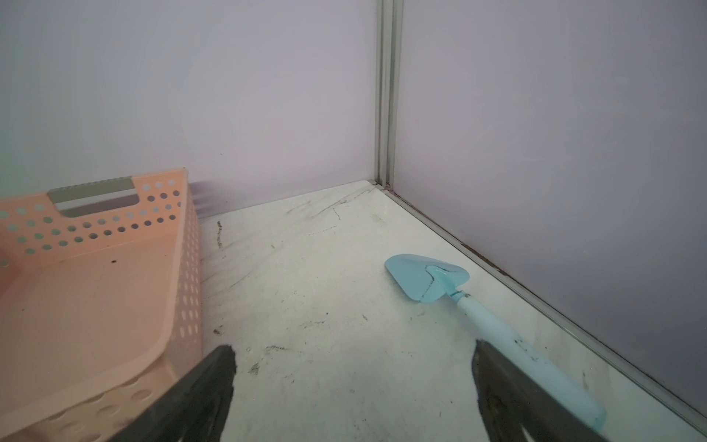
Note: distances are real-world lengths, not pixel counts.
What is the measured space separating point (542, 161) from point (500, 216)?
8.1 centimetres

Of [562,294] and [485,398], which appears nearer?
[485,398]

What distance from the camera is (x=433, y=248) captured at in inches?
12.88

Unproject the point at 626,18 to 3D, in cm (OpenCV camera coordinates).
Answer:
(21.7, -14.3, 19.4)

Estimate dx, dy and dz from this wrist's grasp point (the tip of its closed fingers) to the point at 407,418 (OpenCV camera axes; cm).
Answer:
(4.2, 8.3, 7.8)

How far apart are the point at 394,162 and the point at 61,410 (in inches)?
19.35

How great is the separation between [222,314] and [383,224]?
23.1 cm

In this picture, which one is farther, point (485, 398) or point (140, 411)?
point (140, 411)

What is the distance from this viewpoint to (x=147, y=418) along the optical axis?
0.06 metres

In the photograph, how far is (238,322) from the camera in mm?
233

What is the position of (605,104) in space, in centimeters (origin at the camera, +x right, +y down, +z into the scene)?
(22.3, -8.9, 21.5)

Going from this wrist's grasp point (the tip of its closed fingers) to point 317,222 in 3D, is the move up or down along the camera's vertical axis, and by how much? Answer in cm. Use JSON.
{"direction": "up", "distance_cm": 3.8}

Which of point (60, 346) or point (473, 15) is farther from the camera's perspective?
point (473, 15)

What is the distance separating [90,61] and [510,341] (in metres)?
0.52

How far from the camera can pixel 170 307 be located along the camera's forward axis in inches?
5.82

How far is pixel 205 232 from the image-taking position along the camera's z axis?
0.35m

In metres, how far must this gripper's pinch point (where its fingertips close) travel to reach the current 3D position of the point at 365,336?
0.14

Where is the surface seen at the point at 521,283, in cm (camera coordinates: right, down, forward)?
(22.3, 8.3, 32.0)

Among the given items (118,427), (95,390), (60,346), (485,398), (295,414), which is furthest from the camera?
(60,346)

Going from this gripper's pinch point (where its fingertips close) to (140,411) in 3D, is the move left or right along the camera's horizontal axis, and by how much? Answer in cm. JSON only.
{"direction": "left", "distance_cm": 11.7}

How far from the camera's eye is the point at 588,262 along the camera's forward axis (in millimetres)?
249

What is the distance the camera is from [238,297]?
255 mm

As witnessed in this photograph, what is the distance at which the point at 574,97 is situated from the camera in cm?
23.3

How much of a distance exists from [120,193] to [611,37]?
0.53 metres

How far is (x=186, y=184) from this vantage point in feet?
0.96

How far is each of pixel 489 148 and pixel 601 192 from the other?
12.1 cm

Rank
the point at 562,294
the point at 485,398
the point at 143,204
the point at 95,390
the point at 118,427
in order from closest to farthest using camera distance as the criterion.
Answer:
1. the point at 485,398
2. the point at 95,390
3. the point at 118,427
4. the point at 562,294
5. the point at 143,204
